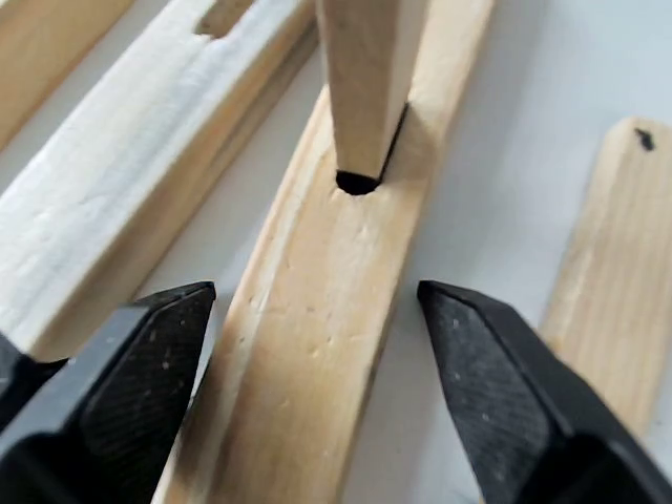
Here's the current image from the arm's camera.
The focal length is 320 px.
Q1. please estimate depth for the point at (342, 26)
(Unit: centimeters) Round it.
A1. 5 cm

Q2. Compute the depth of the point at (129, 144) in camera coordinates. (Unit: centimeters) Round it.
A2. 9 cm

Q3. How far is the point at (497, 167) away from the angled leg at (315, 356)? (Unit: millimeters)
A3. 89 mm

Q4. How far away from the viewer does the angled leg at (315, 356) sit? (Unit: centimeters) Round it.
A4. 8 cm

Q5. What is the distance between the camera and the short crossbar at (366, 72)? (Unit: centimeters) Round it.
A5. 5 cm

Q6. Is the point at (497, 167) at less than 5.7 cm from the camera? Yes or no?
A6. No

